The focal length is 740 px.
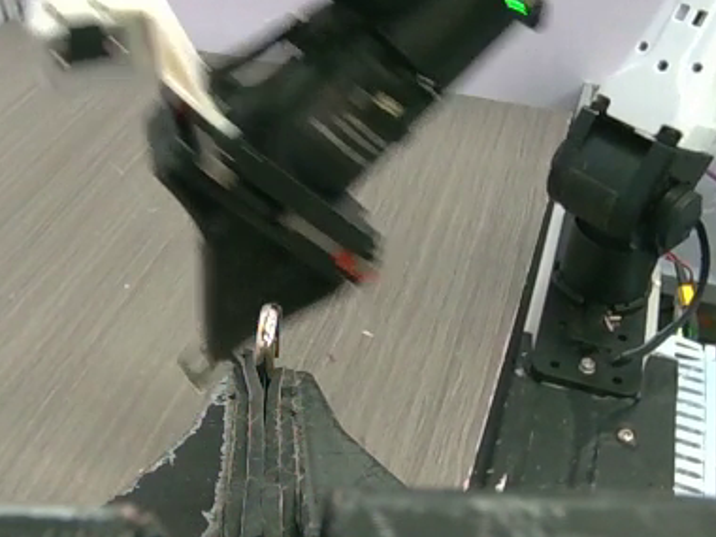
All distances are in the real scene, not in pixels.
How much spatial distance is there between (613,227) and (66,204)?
45.7 cm

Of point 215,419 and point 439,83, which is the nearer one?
point 215,419

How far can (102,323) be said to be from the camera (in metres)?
0.538

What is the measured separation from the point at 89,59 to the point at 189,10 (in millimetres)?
670

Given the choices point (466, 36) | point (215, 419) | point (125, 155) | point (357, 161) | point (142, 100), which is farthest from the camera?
point (142, 100)

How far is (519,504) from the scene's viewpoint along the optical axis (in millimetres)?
36

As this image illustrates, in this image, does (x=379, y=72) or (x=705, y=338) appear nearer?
(x=379, y=72)

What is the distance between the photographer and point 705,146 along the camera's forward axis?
0.456 meters

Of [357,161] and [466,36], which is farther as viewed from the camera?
[357,161]

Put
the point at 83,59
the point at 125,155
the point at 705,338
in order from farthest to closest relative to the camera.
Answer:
the point at 125,155 > the point at 705,338 > the point at 83,59

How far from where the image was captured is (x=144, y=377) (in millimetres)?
499

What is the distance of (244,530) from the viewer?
0.226ft

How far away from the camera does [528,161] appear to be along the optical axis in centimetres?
70.3

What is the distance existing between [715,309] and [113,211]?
48.7 cm

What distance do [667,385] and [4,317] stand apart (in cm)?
47.7

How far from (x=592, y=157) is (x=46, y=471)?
0.392 metres

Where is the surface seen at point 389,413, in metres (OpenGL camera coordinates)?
(0.020, -0.095, -0.485)

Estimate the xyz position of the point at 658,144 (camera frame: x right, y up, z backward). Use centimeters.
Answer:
(17.3, 7.2, -44.8)

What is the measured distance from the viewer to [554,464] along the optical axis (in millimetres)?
457

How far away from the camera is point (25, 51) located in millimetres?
872

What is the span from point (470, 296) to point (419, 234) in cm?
8.1

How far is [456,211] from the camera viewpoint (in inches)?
25.33

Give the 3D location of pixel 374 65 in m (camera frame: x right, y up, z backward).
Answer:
(0.005, 0.072, -0.267)
